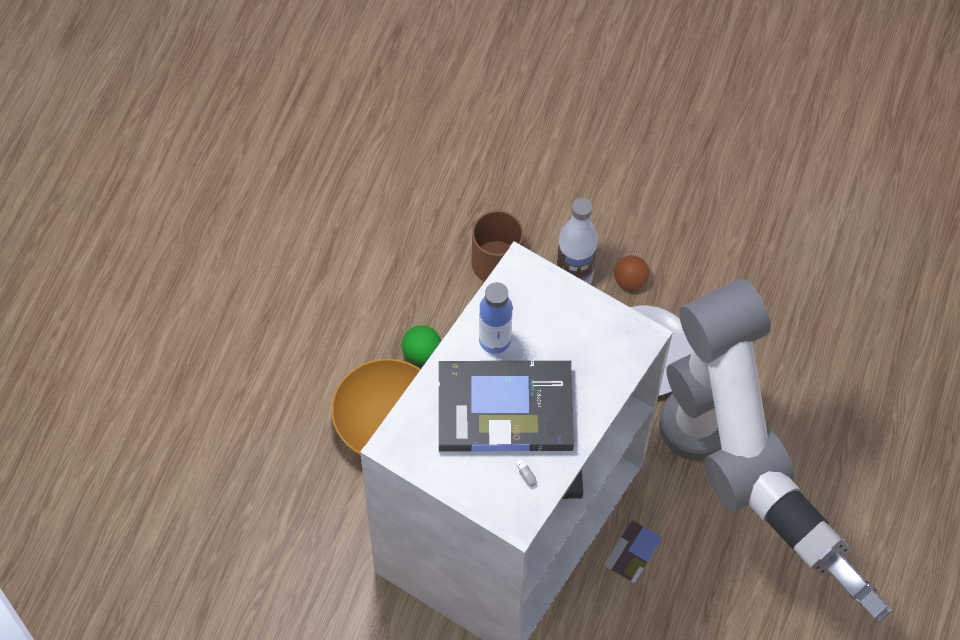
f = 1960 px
the card seen at (633,551) depth (from camera):
9.8 ft.
the mug seen at (493,240) depth from viewpoint:
10.5 ft.
depth of the ball seen at (631,272):
10.3 ft.
